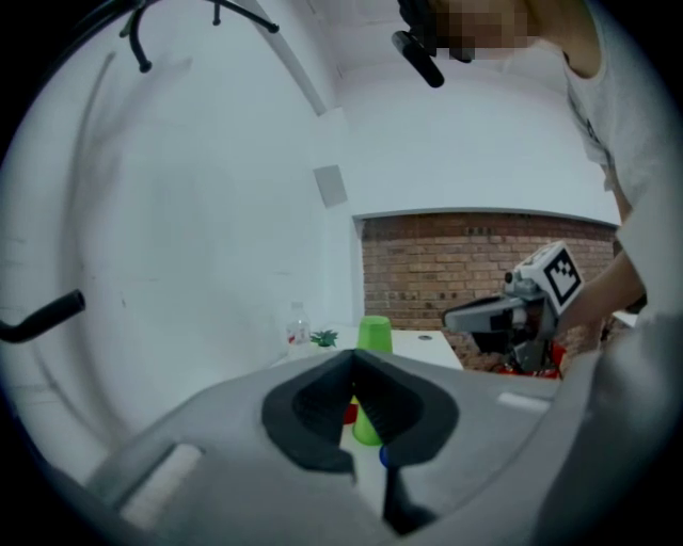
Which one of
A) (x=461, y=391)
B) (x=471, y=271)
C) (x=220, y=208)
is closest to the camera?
(x=461, y=391)

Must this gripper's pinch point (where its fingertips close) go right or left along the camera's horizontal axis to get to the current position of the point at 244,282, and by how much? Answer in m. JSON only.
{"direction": "left", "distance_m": 0.295}

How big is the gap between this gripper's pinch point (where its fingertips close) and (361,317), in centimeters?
91.3

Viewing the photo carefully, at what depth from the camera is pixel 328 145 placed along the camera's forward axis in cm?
77.3

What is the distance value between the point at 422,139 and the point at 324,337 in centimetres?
120.2

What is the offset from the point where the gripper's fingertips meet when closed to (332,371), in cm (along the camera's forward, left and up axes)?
(-2.9, 1.6, -0.4)

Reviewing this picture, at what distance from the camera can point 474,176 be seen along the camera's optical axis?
0.71 metres

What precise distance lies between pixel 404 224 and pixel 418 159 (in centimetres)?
40.8

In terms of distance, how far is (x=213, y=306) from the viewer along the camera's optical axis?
31.3cm

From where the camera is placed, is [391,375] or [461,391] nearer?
[461,391]

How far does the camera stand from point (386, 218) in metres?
1.01

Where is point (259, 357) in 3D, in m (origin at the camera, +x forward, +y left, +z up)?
(0.425, 0.268, -0.272)

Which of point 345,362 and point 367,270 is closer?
point 345,362

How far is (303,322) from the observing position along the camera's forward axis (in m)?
0.42

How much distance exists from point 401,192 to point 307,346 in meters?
0.88

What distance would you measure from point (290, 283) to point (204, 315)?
13.41 inches

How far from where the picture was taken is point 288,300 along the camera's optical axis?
1.933 ft

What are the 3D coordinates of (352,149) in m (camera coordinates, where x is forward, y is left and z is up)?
(0.899, -0.037, 0.776)

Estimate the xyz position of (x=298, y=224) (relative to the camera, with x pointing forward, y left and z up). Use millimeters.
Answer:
(664, 209, 195)

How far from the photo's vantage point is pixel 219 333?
0.32 metres

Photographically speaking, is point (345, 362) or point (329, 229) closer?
point (345, 362)

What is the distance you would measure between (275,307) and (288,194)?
447 millimetres

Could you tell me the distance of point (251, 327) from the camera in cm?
41.4

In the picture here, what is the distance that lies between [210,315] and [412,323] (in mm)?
1000

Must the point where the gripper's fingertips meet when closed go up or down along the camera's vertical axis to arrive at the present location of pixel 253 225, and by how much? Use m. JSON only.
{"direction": "up", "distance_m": 0.188}

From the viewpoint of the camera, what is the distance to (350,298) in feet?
2.84

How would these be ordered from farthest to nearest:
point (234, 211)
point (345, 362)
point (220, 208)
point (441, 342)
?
1. point (441, 342)
2. point (234, 211)
3. point (220, 208)
4. point (345, 362)
